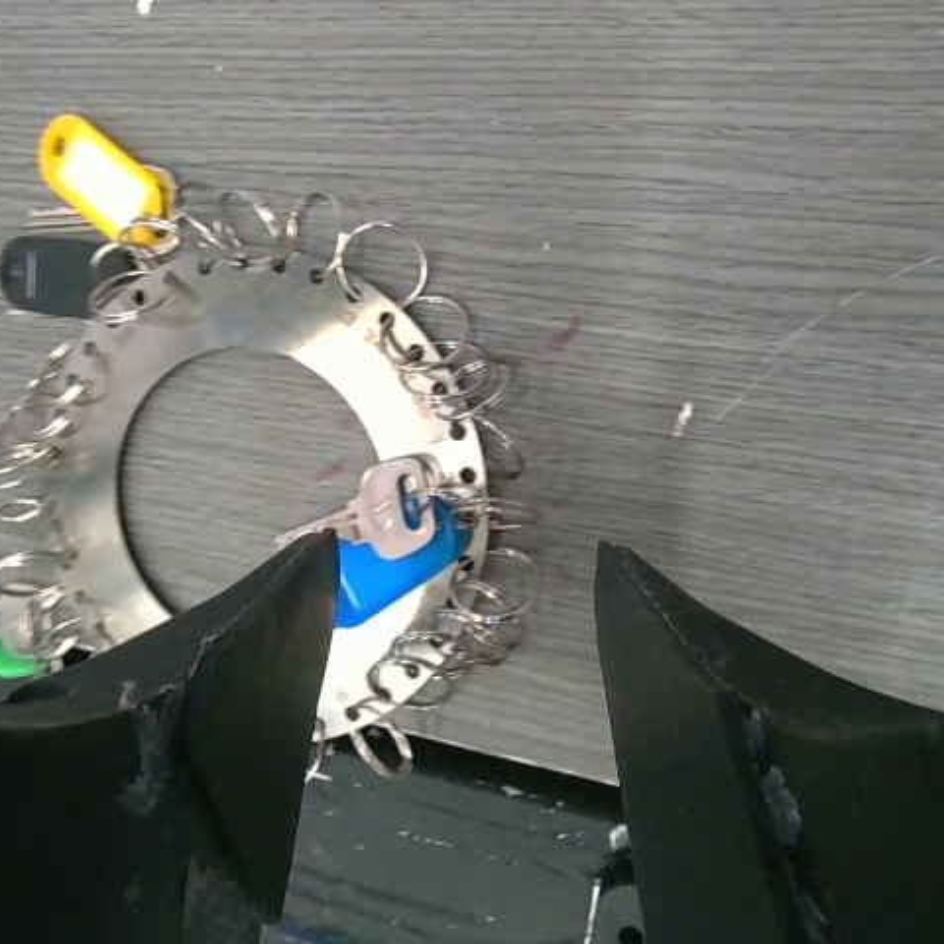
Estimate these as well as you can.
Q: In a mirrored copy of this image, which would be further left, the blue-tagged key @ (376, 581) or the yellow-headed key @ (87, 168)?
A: the blue-tagged key
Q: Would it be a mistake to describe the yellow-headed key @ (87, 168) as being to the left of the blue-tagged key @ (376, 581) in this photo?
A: no
